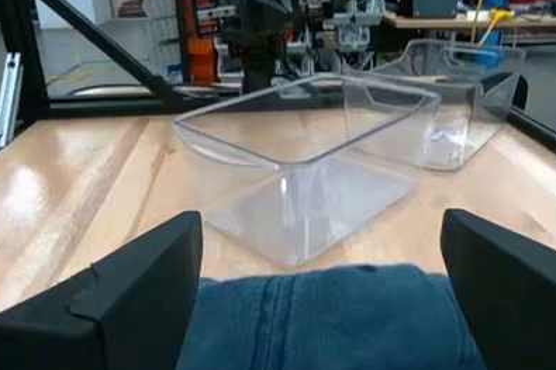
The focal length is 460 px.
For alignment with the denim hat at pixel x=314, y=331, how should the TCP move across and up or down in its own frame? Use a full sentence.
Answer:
To center the denim hat at pixel x=314, y=331 on the tool axis, the gripper moves 0.6 centimeters right and 8.1 centimeters down.
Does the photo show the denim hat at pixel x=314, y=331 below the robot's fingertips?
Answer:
Yes.
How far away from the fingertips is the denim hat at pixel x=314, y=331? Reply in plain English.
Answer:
Straight-line range from the fingertips to the denim hat at pixel x=314, y=331: 9.8 centimeters.
